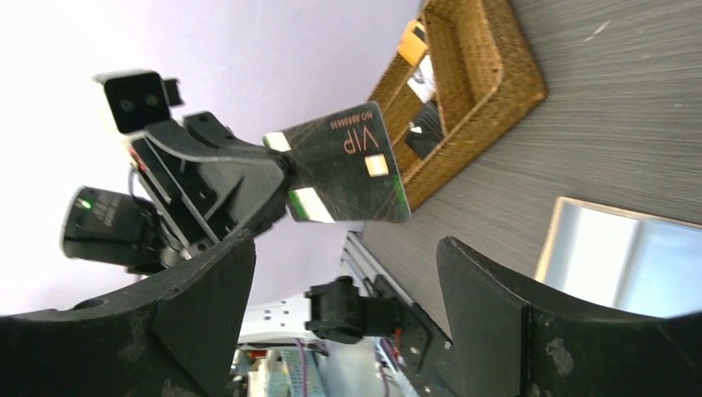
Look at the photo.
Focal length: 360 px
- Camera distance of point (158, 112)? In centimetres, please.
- Depth: 28.0 centimetres.
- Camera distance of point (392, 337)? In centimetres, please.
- Depth: 57.2 centimetres.
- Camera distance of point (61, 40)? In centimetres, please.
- Depth: 60.0 centimetres.
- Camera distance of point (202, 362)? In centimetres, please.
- Depth: 9.6 centimetres.
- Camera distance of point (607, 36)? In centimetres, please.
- Depth: 32.4 centimetres.
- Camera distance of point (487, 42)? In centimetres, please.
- Depth: 48.2 centimetres.
